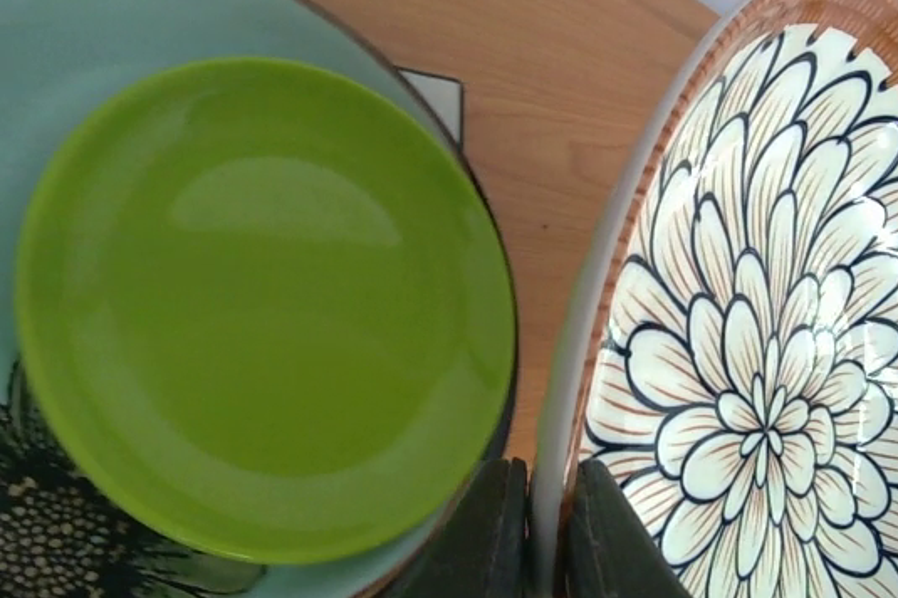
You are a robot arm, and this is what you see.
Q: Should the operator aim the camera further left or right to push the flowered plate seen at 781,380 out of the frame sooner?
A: left
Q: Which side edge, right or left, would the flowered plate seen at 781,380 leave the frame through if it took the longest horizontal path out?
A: left
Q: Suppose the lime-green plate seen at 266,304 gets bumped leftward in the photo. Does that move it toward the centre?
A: no
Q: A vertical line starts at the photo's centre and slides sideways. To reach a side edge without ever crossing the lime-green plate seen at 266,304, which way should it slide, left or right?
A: right
